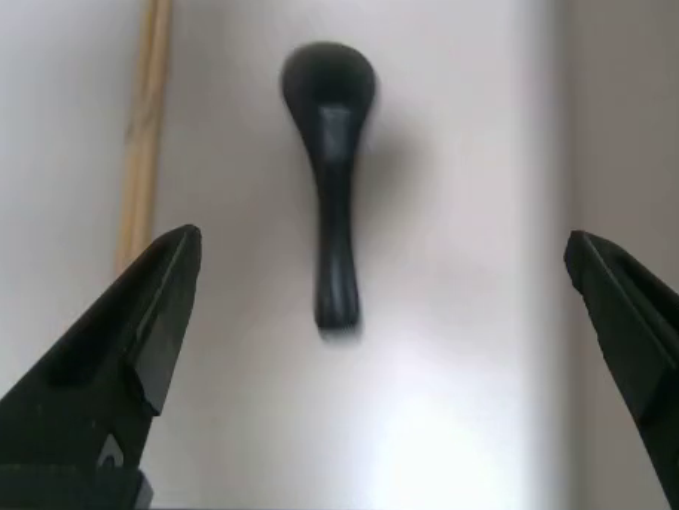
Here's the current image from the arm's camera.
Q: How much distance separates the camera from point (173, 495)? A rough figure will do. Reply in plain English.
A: The range from the camera to point (173, 495) is 24 centimeters.
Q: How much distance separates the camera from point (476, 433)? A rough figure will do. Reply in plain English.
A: The range from the camera to point (476, 433) is 25 centimeters.
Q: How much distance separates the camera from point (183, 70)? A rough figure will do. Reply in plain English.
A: The range from the camera to point (183, 70) is 22 centimeters.
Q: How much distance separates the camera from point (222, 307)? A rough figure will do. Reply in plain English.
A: The range from the camera to point (222, 307) is 23 centimeters.
